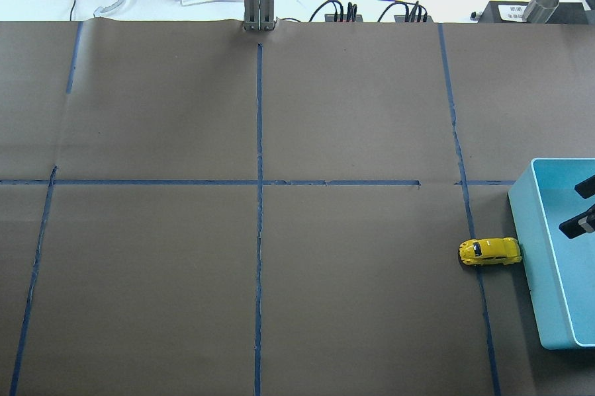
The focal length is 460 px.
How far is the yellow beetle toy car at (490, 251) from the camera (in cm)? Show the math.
True span ≈ 10.5 cm
Edge pixels: (459, 251), (520, 251)
Span in pixels = 520 - 459 = 61 px
Distance from the camera = focal length × true span / span in pixels = 460 × 10.5 / 61 = 79.2 cm
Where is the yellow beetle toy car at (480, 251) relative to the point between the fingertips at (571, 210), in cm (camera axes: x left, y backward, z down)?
1.8, -21.8, 5.9
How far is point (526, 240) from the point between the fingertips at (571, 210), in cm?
23.9
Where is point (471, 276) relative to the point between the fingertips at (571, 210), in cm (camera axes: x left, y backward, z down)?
2.3, -24.1, 10.4
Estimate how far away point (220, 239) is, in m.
0.858
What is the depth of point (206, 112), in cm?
95.2
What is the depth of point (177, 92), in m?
0.973
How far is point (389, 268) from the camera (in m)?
0.835
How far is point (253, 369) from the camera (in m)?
0.773
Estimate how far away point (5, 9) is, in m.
1.190
